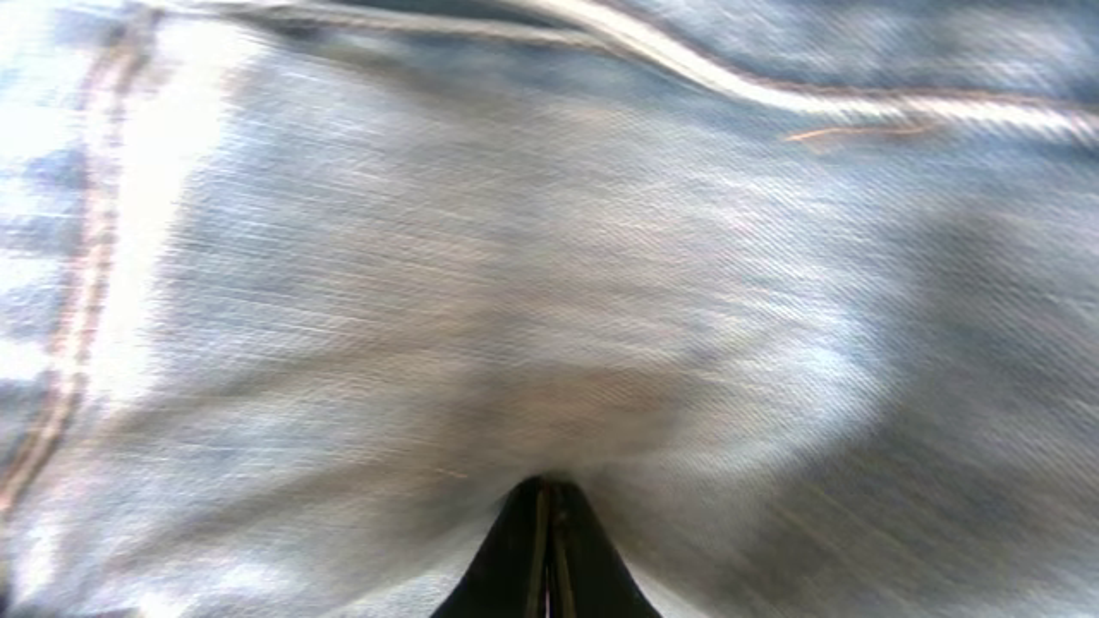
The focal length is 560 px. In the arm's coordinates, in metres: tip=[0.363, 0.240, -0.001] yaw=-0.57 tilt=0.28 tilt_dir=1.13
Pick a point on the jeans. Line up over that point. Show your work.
Jeans: at (649, 248)
Going straight down, the gripper lands at: (547, 486)
Gap right in the picture ≈ 0.017 m
Gap up in the picture ≈ 0.044 m
Picture right, in the arm's axes = (cos(yaw), sin(yaw)) = (cos(-0.57), sin(-0.57)) = (0.842, -0.540)
Picture up, in the arm's axes = (-sin(yaw), cos(yaw)) = (0.540, 0.842)
Move = gap right × picture right + gap up × picture up = 0.017 × (0.842, -0.540) + 0.044 × (0.540, 0.842) = (0.038, 0.028) m
Target = tip + move = (0.363, 0.240) + (0.038, 0.028) = (0.401, 0.268) m
Distance to move = √(0.038² + 0.028²) = 0.047 m
Lined up before the move (within 0.02 m)? 0.047 ≥ 0.02, so no
